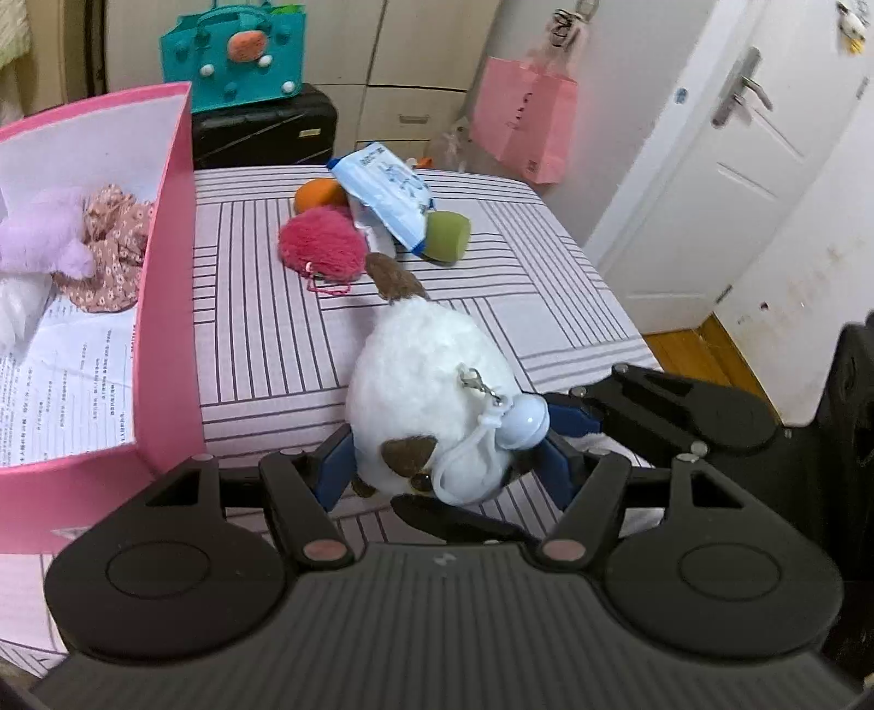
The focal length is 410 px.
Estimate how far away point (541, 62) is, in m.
0.81
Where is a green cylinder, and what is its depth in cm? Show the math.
Pixel: (448, 235)
Edge pixels: (441, 264), (451, 211)
Apparent size = √((451 − 441)² + (264 − 211)²) = 54 px
Real size ≈ 4.2 cm
Distance = focal length × real size ÷ apparent size = 410 × 4.2 ÷ 54 = 31.9 cm
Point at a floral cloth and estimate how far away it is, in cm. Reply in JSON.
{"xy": [115, 246], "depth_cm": 19.8}
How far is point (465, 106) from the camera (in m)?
1.15
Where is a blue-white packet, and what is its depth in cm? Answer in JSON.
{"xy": [388, 191], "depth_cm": 26.6}
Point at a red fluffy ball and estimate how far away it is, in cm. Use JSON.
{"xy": [323, 241], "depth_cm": 26.1}
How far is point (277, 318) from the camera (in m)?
0.25
